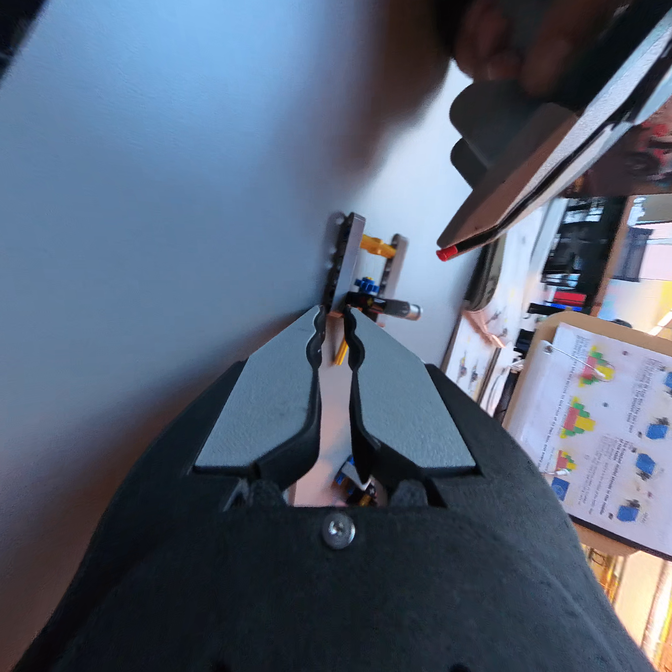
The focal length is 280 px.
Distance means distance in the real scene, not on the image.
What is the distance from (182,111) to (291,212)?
49 millimetres

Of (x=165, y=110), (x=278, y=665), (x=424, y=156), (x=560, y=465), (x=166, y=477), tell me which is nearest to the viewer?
(x=278, y=665)

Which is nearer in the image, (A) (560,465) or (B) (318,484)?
(B) (318,484)

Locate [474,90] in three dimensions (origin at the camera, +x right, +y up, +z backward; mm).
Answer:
(69, 121, -139)

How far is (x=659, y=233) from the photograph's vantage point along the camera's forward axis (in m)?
2.925

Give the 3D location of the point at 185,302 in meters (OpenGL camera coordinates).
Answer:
(-0.054, 0.012, -0.101)

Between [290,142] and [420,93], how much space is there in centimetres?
11.0

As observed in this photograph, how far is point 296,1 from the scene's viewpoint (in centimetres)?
10.4

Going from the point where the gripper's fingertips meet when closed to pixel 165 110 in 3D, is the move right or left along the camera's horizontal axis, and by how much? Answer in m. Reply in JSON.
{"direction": "left", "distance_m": 0.050}

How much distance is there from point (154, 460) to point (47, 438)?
4.6 centimetres

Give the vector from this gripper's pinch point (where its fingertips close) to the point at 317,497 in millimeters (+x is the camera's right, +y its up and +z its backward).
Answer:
(-13, -127, -45)

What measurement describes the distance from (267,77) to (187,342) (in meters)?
0.101

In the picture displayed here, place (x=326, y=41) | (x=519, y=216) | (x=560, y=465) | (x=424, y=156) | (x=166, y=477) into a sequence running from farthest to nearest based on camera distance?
1. (x=560, y=465)
2. (x=424, y=156)
3. (x=519, y=216)
4. (x=326, y=41)
5. (x=166, y=477)

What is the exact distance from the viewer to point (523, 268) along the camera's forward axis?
0.440m

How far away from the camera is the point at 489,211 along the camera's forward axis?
130 millimetres

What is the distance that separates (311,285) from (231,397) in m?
0.078

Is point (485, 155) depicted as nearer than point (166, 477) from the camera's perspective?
No

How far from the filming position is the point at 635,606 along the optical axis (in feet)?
13.688

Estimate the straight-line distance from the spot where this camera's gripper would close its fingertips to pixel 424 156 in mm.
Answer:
128

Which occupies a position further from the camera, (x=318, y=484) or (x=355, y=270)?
(x=318, y=484)

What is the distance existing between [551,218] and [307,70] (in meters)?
0.686

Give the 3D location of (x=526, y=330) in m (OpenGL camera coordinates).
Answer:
(1.400, 0.037, -2.070)

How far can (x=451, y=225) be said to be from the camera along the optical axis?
0.140 metres

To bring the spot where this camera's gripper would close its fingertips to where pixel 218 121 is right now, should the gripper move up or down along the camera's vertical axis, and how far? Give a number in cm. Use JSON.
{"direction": "up", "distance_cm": 5.8}

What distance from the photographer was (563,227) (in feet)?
7.285

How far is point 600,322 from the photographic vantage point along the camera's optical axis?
0.455 meters

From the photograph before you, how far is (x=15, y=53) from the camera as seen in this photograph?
6.3cm
